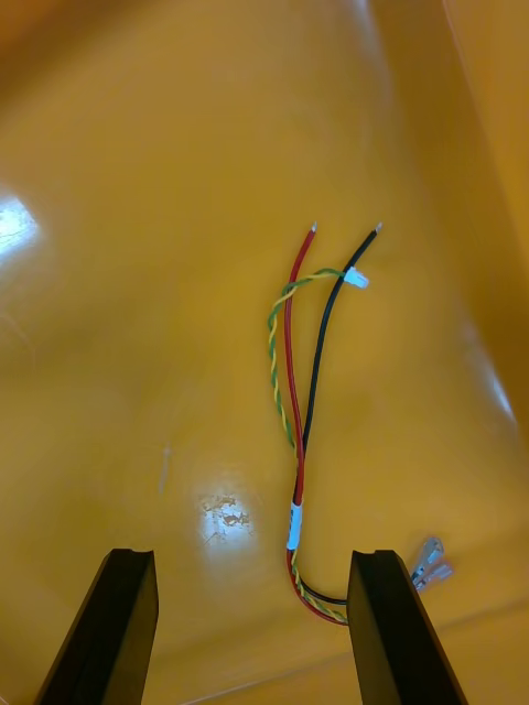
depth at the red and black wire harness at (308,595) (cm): 18.6
